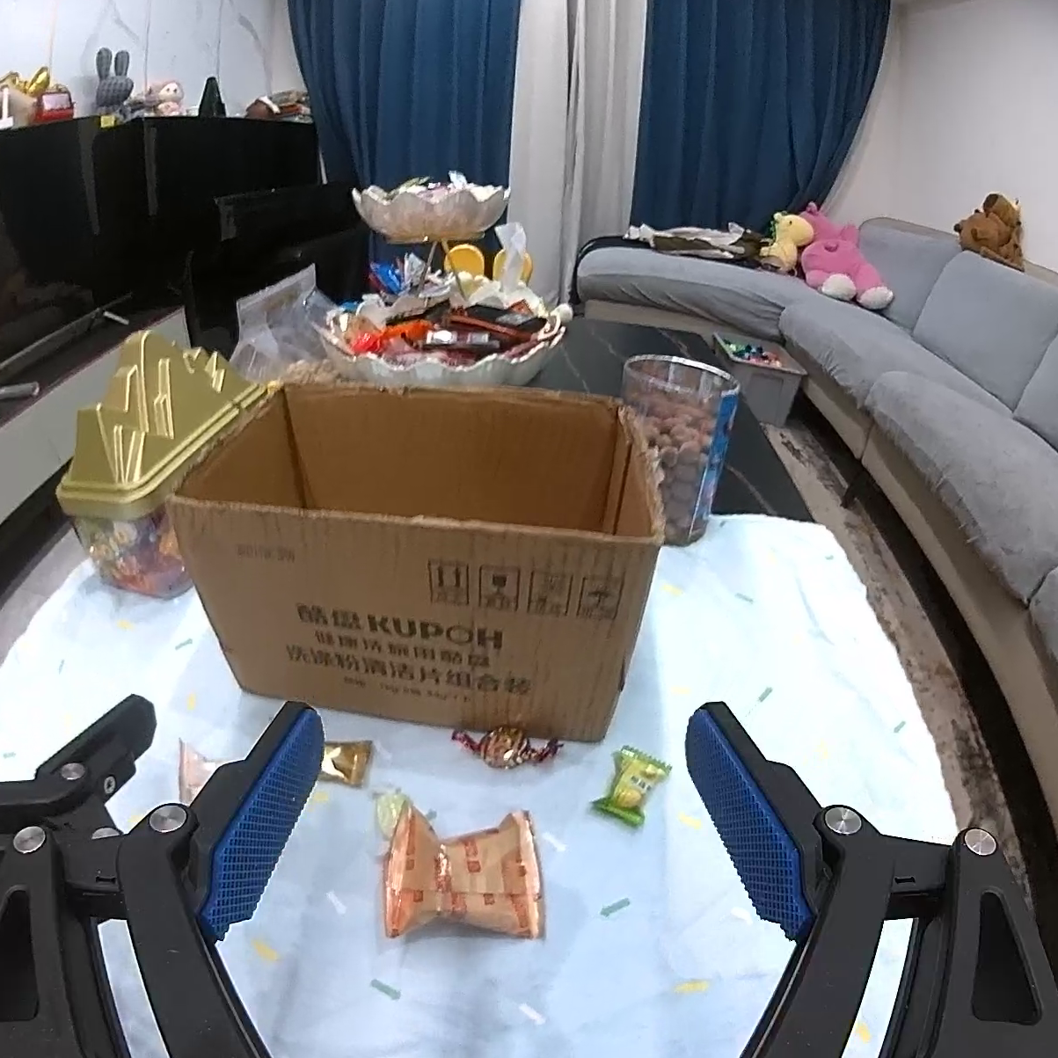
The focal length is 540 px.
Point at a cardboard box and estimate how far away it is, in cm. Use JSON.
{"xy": [445, 558], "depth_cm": 22.2}
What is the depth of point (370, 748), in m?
0.291
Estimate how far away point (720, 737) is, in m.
0.099
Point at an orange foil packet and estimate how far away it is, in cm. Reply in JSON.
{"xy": [485, 876], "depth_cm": 21.4}
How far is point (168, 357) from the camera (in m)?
0.365
